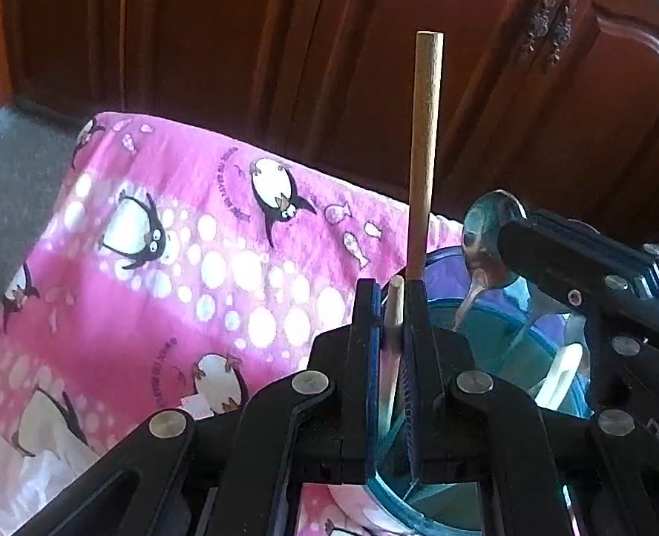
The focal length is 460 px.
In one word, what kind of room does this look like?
Kitchen

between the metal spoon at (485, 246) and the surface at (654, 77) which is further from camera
surface at (654, 77)

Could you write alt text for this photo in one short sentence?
A black robotic gripper reaches over a teal container of utensils beside a pink cloth printed with penguins.

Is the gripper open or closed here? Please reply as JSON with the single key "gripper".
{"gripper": "closed"}

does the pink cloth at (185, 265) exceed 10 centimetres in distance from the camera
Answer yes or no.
yes

